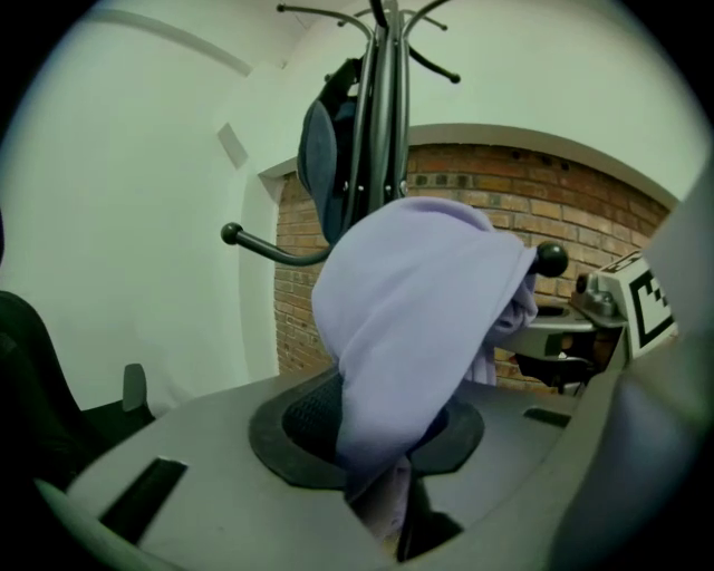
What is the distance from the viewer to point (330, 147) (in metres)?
0.10

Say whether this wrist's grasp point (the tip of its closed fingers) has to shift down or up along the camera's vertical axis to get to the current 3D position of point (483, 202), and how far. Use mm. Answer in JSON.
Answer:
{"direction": "up", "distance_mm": 302}

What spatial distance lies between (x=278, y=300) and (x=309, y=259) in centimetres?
82.6

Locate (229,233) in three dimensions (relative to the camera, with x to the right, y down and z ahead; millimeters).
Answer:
(-117, -45, 125)

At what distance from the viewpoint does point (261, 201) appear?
73.5 centimetres

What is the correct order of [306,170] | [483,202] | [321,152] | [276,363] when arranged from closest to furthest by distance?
[321,152], [306,170], [483,202], [276,363]

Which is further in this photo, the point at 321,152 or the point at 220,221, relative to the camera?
the point at 220,221

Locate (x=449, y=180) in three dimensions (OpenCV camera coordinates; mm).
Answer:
(284, -333, 451)

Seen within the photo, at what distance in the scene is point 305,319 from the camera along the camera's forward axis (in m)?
0.78

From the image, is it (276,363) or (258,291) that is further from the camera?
(276,363)

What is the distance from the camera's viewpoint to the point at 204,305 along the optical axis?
25.35 inches

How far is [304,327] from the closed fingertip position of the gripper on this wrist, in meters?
0.76

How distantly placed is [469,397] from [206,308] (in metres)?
1.00

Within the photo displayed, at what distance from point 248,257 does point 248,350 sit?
50.2 cm

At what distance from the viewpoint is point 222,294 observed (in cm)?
70.4

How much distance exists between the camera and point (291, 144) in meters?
0.55

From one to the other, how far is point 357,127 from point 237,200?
2.824 ft

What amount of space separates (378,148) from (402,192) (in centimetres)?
4.5

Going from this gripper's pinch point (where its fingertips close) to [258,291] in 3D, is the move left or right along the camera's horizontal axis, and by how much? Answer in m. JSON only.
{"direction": "left", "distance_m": 0.542}

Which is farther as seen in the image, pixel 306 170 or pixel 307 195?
pixel 307 195

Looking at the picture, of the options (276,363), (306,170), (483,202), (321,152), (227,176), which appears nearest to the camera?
(321,152)

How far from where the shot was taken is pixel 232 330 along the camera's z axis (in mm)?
746

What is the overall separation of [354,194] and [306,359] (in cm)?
87.0

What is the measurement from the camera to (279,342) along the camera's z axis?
35.55 inches

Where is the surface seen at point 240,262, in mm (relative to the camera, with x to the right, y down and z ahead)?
(-577, -104, 709)

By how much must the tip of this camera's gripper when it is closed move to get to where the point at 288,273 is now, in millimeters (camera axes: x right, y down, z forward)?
(-369, -106, 697)

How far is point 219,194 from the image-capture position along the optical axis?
2.062ft
